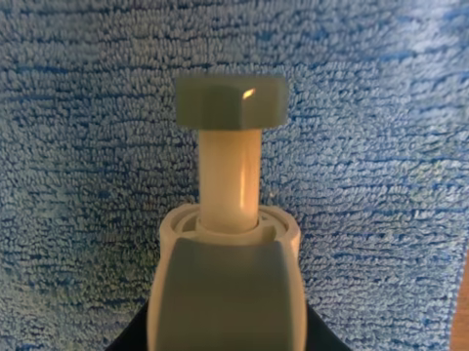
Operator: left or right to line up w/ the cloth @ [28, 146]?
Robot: left
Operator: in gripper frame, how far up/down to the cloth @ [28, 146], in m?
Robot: 0.042 meters up
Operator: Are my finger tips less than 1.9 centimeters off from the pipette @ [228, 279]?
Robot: nope
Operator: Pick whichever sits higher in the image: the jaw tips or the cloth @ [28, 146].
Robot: the cloth @ [28, 146]
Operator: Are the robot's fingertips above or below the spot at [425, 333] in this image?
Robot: above
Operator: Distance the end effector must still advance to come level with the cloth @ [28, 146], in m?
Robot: approx. 0.011 meters
